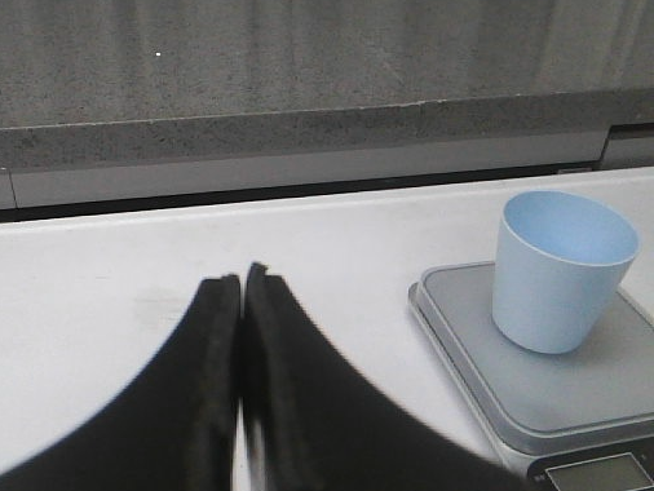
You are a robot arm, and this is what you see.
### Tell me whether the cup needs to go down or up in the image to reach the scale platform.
Down.

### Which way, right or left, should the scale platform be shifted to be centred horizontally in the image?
Left.

